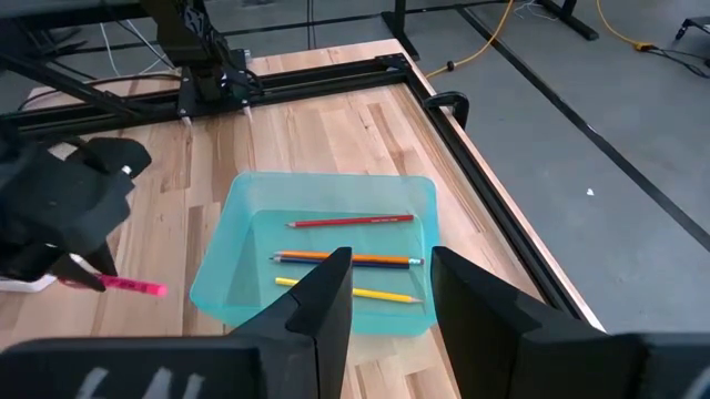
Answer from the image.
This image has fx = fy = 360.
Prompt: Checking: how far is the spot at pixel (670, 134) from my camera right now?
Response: It's about 194.2 centimetres away.

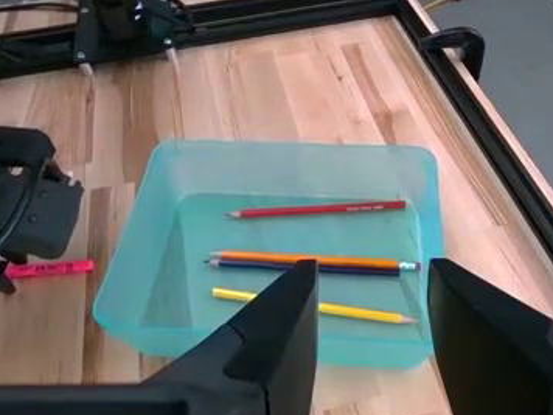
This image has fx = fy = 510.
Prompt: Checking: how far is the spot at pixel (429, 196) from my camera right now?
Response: It's about 45.0 centimetres away.

